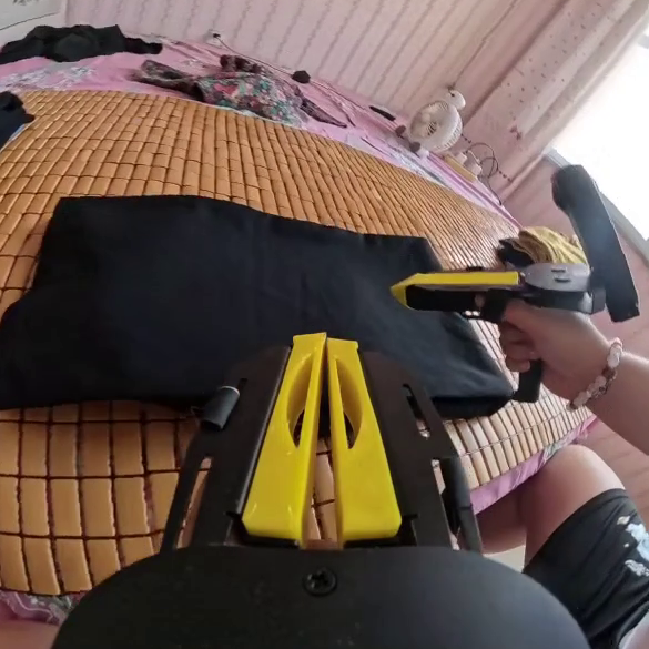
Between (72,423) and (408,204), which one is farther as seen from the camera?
(408,204)

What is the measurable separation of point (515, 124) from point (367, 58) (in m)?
1.068

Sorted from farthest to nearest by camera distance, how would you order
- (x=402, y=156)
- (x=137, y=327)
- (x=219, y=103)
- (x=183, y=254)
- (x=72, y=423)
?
1. (x=402, y=156)
2. (x=219, y=103)
3. (x=183, y=254)
4. (x=137, y=327)
5. (x=72, y=423)

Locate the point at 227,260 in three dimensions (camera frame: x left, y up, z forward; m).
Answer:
(0.095, 0.064, 0.295)

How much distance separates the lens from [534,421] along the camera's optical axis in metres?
0.396

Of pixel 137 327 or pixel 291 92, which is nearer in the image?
pixel 137 327

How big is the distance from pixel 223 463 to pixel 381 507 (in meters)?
0.040

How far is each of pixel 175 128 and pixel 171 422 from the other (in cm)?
52.6

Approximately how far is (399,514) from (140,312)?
23.4 centimetres

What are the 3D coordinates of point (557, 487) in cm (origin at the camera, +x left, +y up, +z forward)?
(-35.9, -24.9, 35.6)

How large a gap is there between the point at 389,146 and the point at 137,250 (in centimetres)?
100.9

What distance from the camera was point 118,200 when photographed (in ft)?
0.904

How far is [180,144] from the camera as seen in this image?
436mm

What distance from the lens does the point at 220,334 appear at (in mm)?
247

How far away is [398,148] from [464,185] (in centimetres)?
33.5

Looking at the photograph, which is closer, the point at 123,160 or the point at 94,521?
the point at 94,521

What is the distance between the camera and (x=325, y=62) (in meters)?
1.414

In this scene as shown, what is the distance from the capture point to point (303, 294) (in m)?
0.321

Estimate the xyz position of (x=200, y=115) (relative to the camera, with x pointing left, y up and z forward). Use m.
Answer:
(0.263, 0.440, 0.544)

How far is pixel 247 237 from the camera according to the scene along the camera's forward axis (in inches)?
12.89

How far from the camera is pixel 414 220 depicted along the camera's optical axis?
2.103ft

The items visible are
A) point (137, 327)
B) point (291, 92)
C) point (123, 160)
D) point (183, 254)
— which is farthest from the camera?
point (291, 92)

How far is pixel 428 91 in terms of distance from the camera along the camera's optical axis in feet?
5.454
